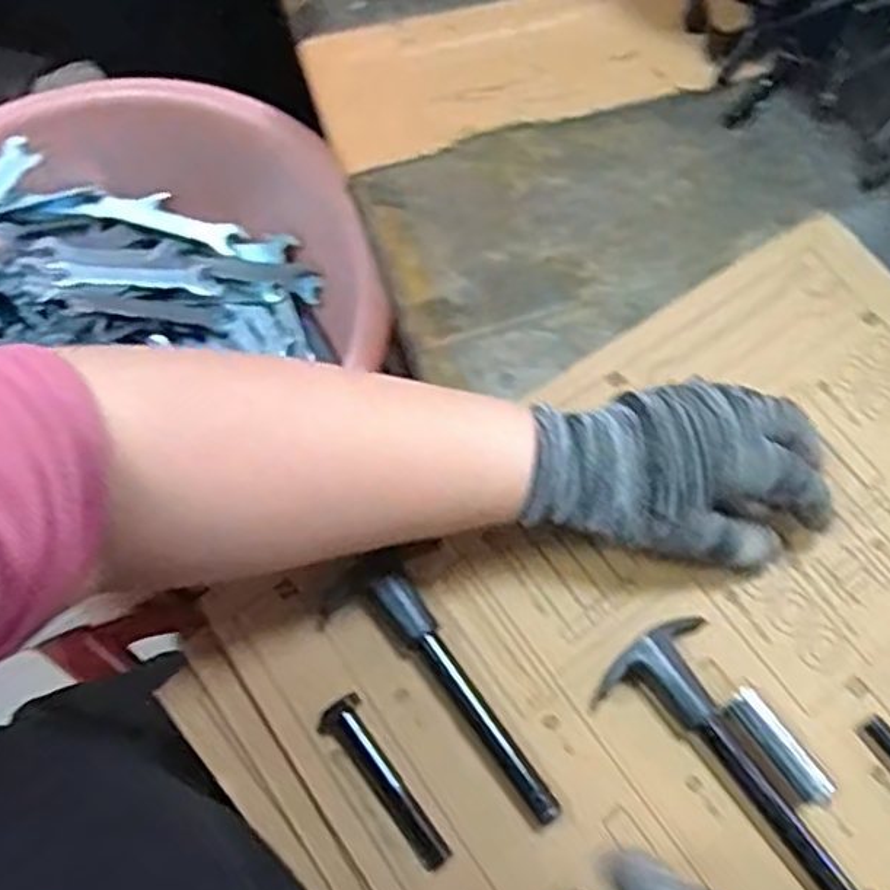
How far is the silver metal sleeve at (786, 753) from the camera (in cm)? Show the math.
Opposite edges: (735, 694), (826, 805)
Physical span ≈ 5.9 cm
Span in pixels = √((826 - 735)² + (805 - 694)²) = 144 px
Focal length ≈ 860 px
Distance from the camera = focal length · physical span / span in pixels = 860 · 5.9 / 144 = 35.2 cm
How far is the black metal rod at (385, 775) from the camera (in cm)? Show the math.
Opposite edges: (331, 704), (434, 870)
Physical span ≈ 7.7 cm
Span in pixels = √((434 - 331)² + (870 - 704)²) = 195 px
Distance from the camera = focal length · physical span / span in pixels = 860 · 7.7 / 195 = 34.0 cm
